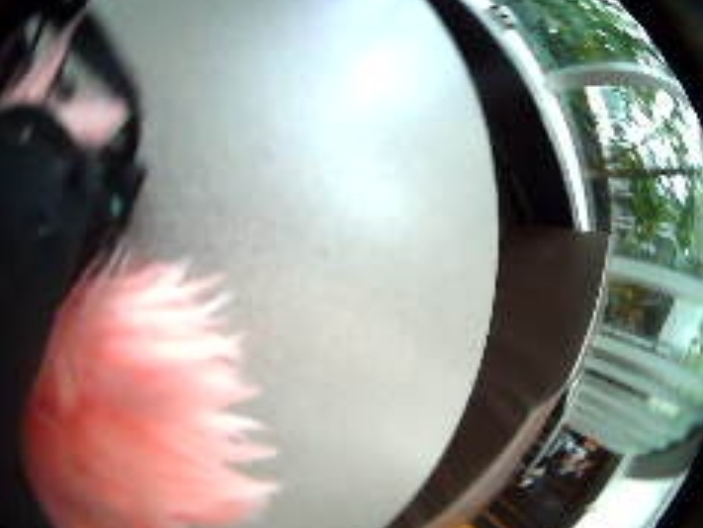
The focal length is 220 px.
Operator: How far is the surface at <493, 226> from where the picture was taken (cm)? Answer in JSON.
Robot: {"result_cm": 7.6}
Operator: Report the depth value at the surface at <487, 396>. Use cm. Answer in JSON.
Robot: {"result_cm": 49.6}
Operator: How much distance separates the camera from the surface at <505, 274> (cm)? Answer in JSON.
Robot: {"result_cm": 74.8}
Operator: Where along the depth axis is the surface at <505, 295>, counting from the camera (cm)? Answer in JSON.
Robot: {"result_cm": 68.9}
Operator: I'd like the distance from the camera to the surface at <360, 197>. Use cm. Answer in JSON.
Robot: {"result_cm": 5.9}
